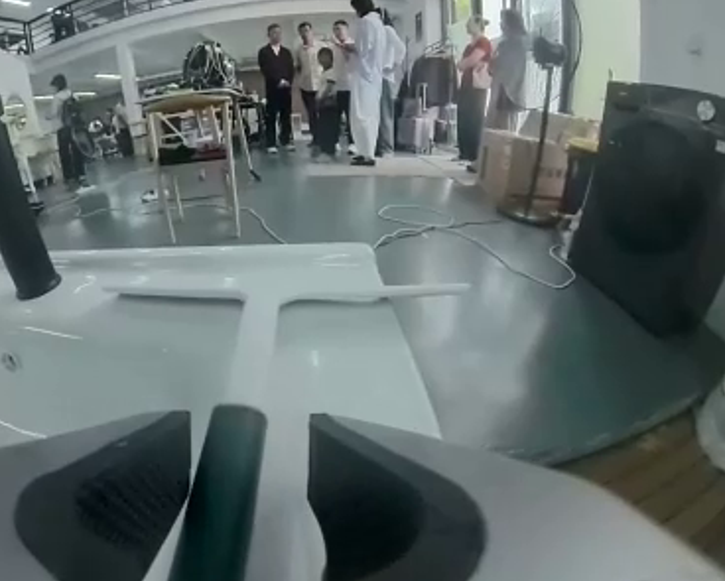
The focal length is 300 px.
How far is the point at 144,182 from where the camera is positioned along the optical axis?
233.2cm

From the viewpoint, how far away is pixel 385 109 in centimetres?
305.1

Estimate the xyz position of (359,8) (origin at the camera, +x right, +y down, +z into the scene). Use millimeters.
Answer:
(191, -2627, 2229)

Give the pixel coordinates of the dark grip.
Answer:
(209, 556)

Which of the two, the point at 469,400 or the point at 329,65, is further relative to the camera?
the point at 329,65

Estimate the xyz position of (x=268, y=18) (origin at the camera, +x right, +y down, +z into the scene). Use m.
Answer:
(-1.192, -4.574, 3.716)

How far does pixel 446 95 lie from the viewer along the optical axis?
11.987ft

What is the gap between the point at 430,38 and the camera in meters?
3.73

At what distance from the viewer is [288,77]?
10.444ft

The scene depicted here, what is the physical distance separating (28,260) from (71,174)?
4.31 meters

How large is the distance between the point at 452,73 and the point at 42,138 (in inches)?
231.94

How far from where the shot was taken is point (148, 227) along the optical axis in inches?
56.30

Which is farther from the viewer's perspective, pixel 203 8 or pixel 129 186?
pixel 203 8

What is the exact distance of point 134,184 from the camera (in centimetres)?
229.3

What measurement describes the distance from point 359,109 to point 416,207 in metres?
1.46

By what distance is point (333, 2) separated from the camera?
3.74 metres

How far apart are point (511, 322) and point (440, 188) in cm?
162.9

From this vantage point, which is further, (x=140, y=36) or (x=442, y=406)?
(x=140, y=36)
